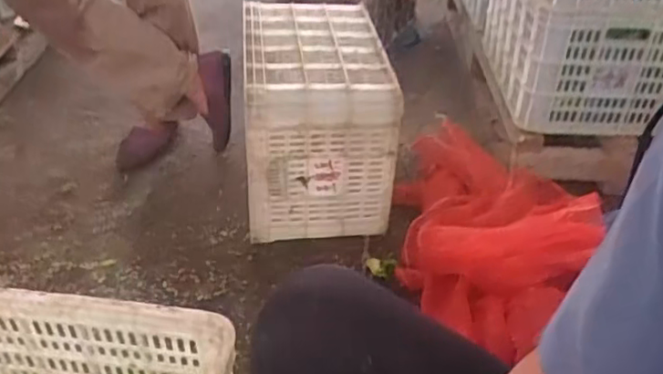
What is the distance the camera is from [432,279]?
1021 mm

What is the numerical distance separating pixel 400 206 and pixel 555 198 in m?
0.313

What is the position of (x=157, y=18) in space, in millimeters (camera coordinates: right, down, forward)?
(-388, -374, 1383)

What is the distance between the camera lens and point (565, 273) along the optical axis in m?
0.964

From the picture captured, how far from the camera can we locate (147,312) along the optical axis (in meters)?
0.752

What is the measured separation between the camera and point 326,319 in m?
0.513

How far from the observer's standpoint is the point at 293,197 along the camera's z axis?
1.203 metres

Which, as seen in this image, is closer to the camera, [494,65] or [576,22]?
[576,22]

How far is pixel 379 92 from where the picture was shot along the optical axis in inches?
45.22

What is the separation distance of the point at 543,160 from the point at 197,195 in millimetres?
809

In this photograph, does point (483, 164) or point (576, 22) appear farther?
point (483, 164)

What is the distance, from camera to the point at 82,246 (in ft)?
4.140

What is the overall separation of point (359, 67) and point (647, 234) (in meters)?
0.927

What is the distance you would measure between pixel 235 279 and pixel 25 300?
1.484 ft

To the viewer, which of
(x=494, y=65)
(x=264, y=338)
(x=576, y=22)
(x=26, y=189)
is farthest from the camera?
(x=494, y=65)

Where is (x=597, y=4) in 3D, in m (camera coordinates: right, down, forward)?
(0.548, -0.376, 1.267)

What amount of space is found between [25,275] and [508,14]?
1.312 meters

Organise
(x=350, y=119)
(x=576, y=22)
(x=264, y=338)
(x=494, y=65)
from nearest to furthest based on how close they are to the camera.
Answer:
(x=264, y=338), (x=350, y=119), (x=576, y=22), (x=494, y=65)

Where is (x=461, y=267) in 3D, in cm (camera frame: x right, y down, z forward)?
(21.2, 13.1, 99.3)

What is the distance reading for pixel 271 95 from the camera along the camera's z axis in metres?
1.095

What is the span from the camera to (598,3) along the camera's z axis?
1.267 m

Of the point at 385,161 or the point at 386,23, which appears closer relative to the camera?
the point at 385,161
